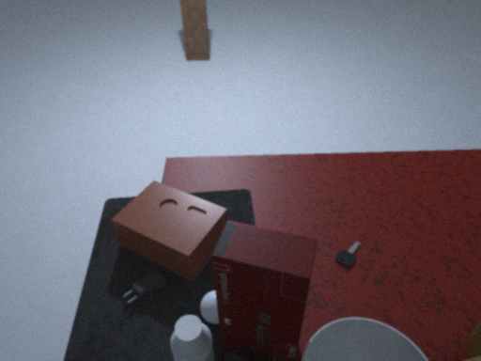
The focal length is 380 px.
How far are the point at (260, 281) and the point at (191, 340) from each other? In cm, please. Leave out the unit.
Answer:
11.8
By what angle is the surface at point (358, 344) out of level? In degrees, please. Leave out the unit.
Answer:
50
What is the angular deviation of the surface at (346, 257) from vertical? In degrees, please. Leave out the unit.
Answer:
90
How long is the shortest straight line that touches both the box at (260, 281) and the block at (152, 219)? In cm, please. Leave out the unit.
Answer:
9.3
